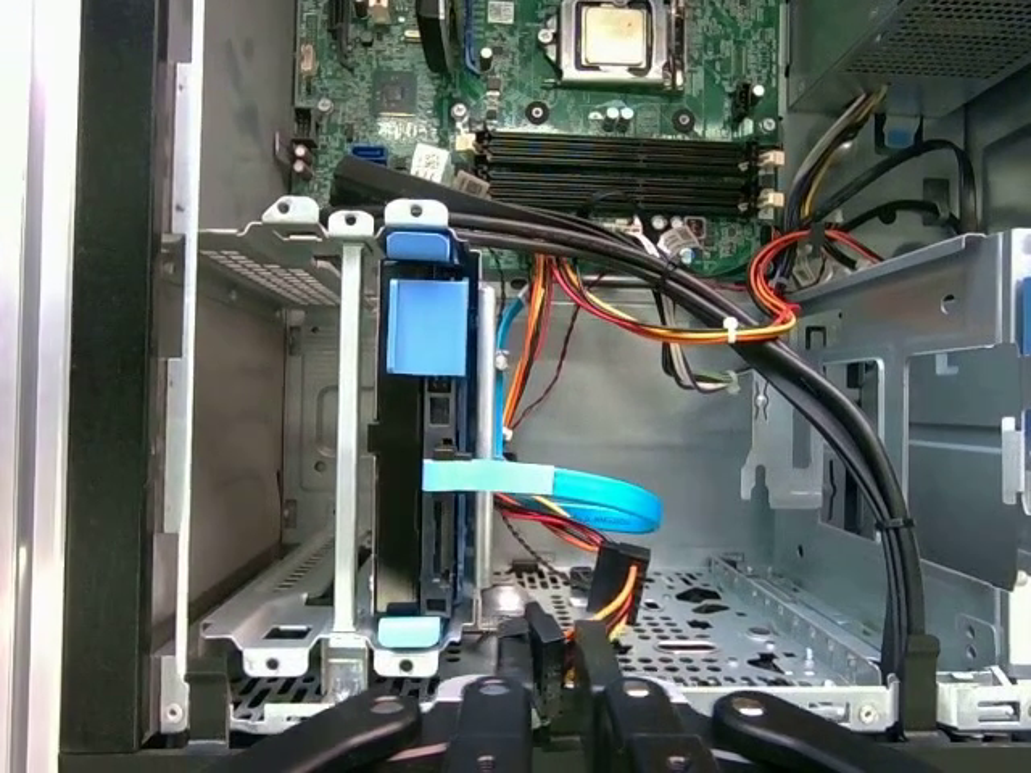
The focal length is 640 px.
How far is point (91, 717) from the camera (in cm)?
15.3
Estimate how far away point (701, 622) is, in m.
0.254
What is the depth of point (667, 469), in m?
0.338
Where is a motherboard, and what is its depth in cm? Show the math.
Location: (596, 108)
Edge pixels: (296, 133), (777, 139)
Size in pixels = √((777 - 296)² + (139 - 133)²) = 481 px
Physical size ≈ 24.2 cm
Distance = focal length × physical size / size in pixels = 640 × 24.2 / 481 = 32.2 cm
